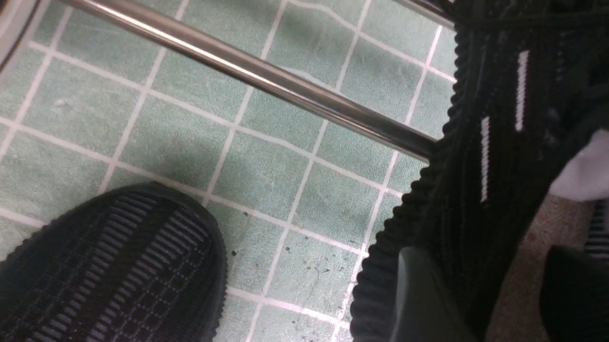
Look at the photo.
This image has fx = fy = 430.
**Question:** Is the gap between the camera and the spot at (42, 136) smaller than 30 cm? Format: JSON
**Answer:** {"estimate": true}

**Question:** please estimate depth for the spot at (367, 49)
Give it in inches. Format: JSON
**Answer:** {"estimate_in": 10.1}

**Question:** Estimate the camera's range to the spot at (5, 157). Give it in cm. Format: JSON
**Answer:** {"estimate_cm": 20.8}

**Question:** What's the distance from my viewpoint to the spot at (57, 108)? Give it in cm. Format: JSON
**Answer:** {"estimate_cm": 21.6}

